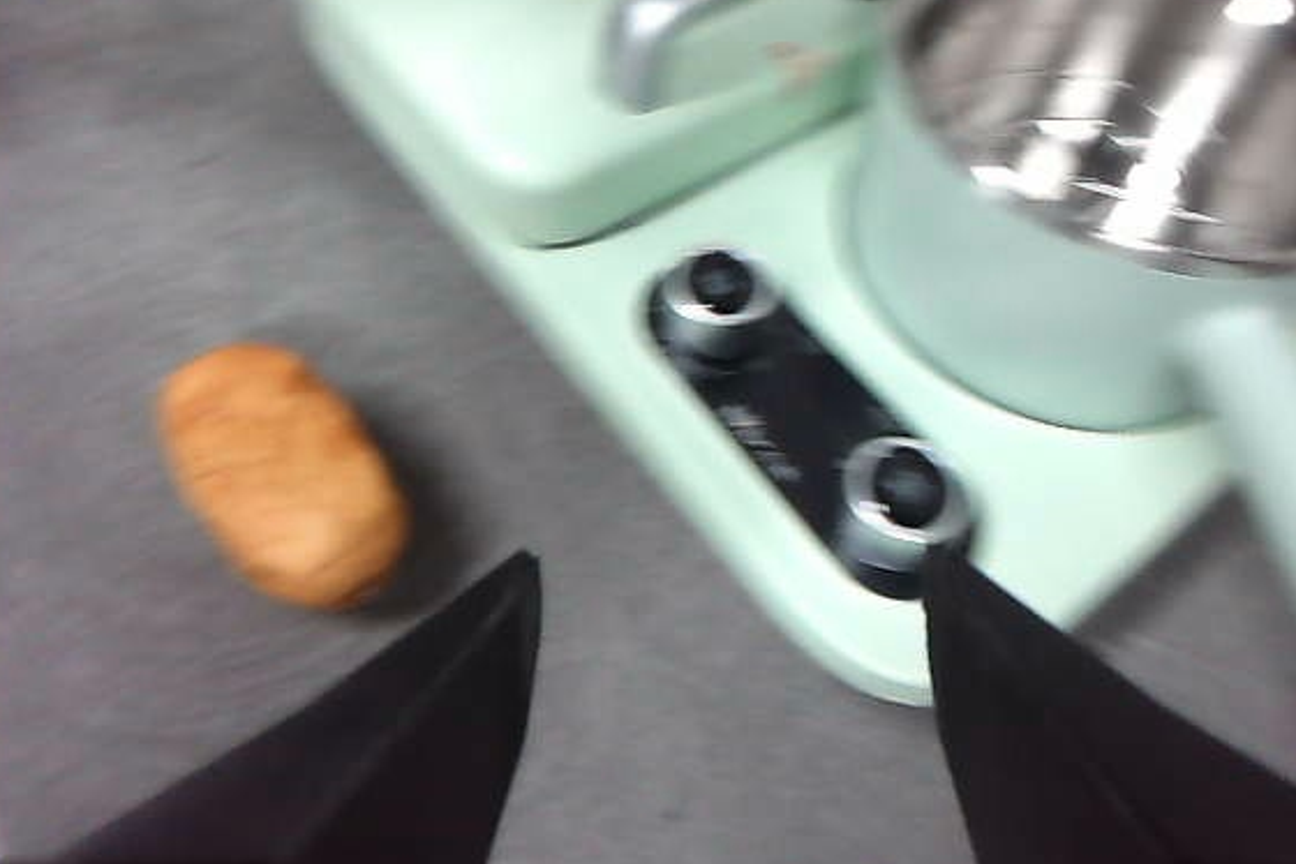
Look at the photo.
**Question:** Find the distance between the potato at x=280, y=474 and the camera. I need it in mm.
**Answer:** 307 mm

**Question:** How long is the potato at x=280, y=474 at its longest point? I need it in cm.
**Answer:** 9.5 cm

